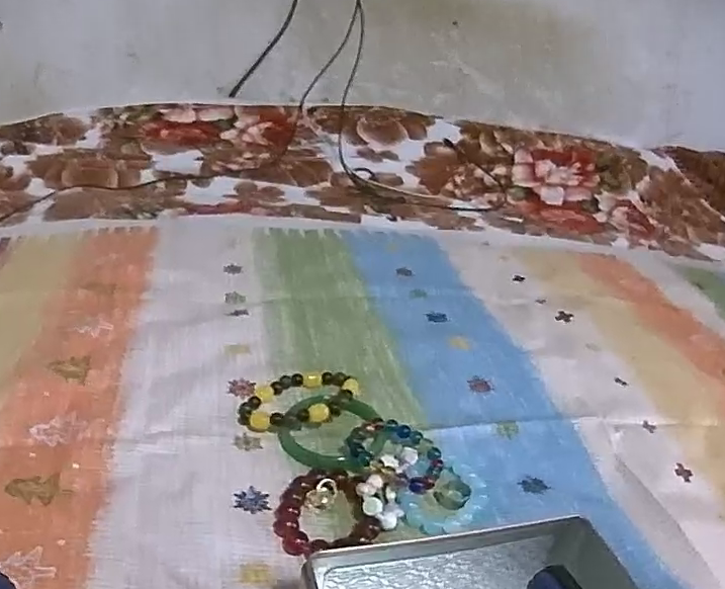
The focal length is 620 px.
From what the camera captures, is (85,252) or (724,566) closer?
(724,566)

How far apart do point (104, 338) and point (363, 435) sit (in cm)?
24.1

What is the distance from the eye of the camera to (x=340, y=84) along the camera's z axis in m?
1.166

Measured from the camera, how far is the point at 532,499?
15.12 inches

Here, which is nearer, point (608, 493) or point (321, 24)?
point (608, 493)

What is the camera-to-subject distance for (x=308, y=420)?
419mm

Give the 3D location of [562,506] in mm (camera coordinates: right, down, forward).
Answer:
(136, 134, 380)

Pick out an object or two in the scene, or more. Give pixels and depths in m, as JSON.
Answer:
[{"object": "striped sheet", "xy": [59, 464], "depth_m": 0.349}, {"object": "floral blanket", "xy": [261, 160], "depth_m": 1.007}]

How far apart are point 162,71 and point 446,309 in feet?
2.615

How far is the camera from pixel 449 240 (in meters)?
0.819

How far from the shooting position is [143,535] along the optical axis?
0.306 m

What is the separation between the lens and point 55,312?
0.526 meters

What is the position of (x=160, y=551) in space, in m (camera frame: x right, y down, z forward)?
(-0.107, 0.136, 0.300)

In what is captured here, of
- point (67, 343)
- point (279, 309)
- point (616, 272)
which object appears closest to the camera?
point (67, 343)

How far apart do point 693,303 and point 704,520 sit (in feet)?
1.514

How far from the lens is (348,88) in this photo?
3.845 ft

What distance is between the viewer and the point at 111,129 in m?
1.048

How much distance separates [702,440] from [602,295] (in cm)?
27.7
